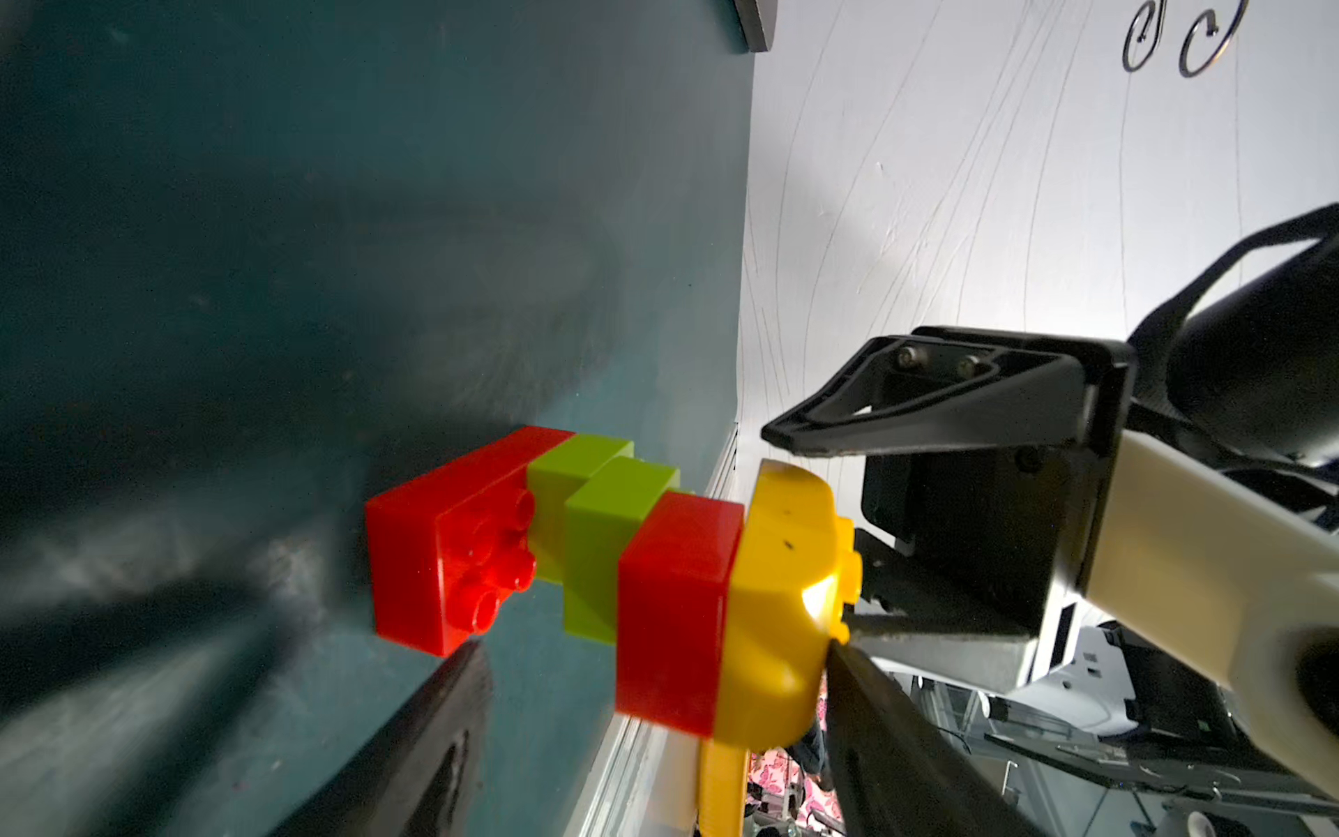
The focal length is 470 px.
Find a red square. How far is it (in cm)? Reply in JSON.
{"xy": [676, 562], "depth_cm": 8.0}
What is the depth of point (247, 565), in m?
0.076
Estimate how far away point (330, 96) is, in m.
0.081
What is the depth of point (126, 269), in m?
0.059
